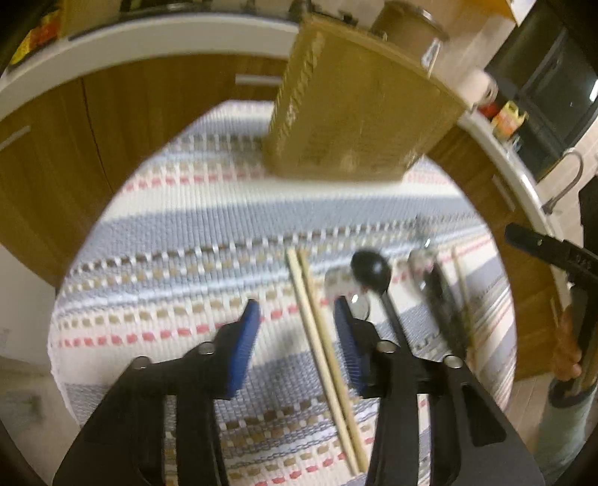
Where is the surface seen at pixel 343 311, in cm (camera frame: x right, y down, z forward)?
(2.1, 3.0, 10.4)

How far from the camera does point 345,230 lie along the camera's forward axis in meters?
0.209

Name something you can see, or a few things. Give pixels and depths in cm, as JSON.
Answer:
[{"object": "basket", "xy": [355, 116], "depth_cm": 15.8}, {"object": "striped mat", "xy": [168, 239], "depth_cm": 15.3}]

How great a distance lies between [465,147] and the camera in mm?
643

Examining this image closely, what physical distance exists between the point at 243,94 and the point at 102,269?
30.4 centimetres

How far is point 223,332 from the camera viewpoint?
0.090m

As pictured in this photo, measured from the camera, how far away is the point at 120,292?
0.124 meters

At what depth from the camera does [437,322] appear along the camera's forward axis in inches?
7.79

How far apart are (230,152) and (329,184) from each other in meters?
0.107

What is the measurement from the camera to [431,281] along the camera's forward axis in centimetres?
20.7

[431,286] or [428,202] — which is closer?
[431,286]

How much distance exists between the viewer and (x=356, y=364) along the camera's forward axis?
2.90 inches

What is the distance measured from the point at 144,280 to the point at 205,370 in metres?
0.104

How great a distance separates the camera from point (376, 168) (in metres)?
0.235

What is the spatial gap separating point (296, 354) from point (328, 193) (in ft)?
0.501

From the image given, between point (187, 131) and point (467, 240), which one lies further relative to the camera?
point (467, 240)

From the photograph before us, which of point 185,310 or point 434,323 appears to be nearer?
point 185,310

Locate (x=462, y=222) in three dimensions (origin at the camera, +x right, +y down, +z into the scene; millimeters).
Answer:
(262, -39, 299)
